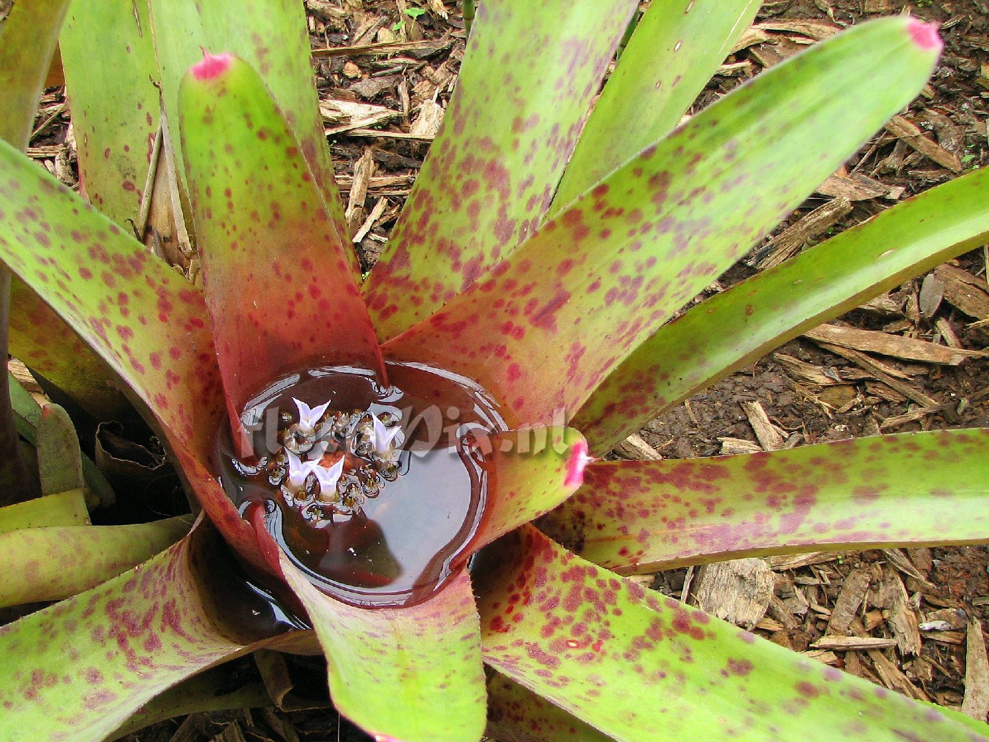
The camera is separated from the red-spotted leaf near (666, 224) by 13.1 inches.
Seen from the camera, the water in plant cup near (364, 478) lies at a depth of 14.8 inches.
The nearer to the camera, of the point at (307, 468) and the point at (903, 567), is the point at (307, 468).
